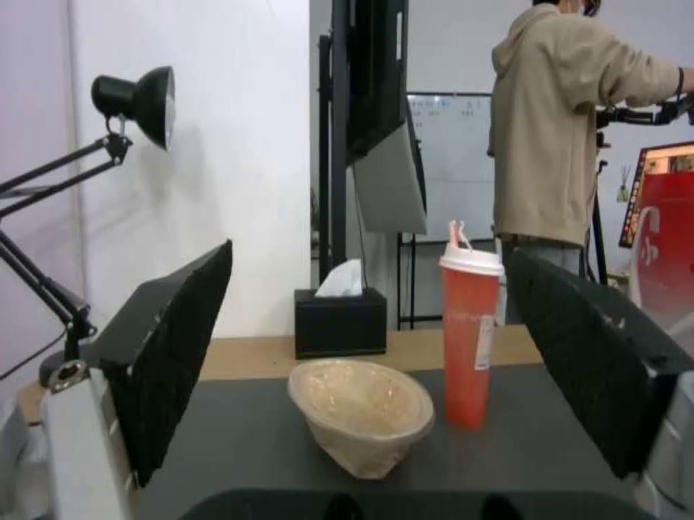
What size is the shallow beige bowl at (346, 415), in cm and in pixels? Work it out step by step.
Real size: about 13.7 cm
Endpoints: (319, 443), (393, 369)
Size in the image = sqrt((393 - 319)^2 + (443 - 369)^2) = 105 px
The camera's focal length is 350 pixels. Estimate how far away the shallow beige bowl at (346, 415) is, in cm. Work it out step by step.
Depth = focal length * real size / size in the image = 350 * 13.7 / 105 = 45.7 cm
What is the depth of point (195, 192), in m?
0.84
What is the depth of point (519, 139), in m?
1.33
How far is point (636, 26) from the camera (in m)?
2.95
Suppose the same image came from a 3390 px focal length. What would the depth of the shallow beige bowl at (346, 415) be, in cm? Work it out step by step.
Depth = focal length * real size / size in the image = 3390 * 13.7 / 105 = 442.3 cm
